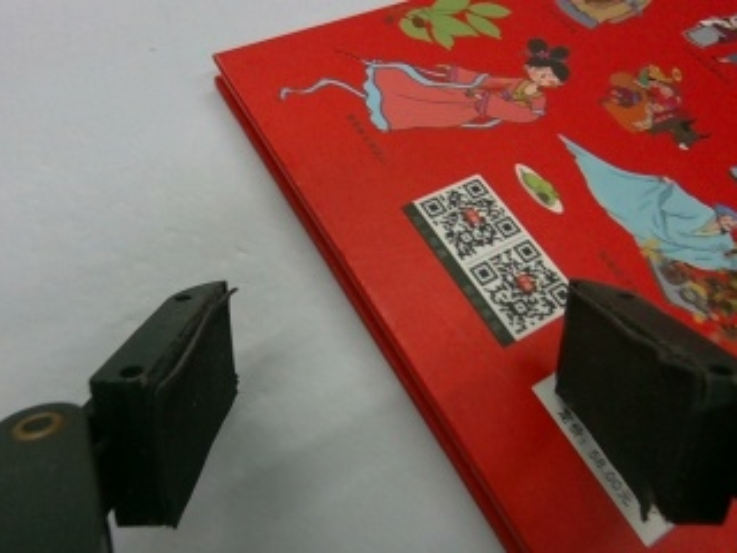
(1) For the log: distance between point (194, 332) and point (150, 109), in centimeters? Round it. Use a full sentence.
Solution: The vector from point (194, 332) to point (150, 109) has a length of 10 cm.
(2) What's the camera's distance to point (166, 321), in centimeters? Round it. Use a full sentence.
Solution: Point (166, 321) sits 8 cm from the camera.
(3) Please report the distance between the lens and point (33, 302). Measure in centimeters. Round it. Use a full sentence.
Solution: The depth of point (33, 302) is 11 cm.
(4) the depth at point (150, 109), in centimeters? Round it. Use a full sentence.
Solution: The distance from the camera to point (150, 109) is 15 cm.
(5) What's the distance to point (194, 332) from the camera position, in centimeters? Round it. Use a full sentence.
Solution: Looking through the camera, point (194, 332) is about 8 cm away.
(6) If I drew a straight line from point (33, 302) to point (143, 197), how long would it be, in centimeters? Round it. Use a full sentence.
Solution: Going straight from point (33, 302) to point (143, 197) covers 4 cm.
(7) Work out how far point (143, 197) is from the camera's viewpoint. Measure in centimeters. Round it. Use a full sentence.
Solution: Along the camera's viewing axis, point (143, 197) is 13 cm out.
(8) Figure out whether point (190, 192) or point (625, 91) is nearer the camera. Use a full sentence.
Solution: When point (625, 91) and point (190, 192) are compared by distance to the camera, the closer is point (190, 192).
